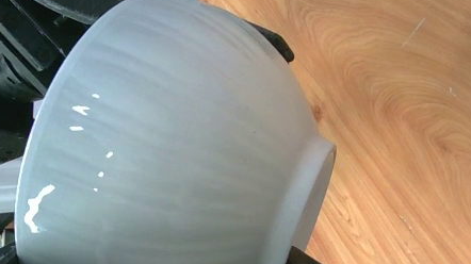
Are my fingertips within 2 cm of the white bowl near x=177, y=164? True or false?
False.

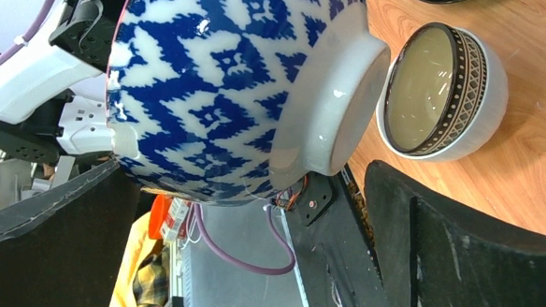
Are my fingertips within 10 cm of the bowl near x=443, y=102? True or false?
False.

